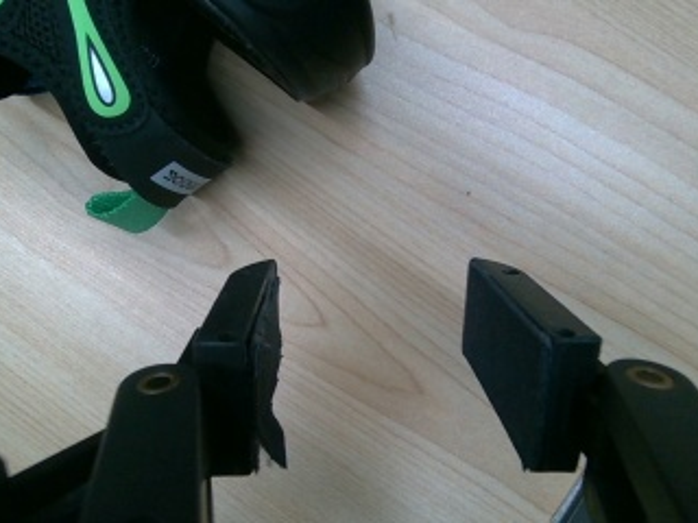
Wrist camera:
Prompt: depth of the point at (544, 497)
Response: 16.0 cm

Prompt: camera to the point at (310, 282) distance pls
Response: 16.4 cm

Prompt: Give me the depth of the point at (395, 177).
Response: 16.5 cm

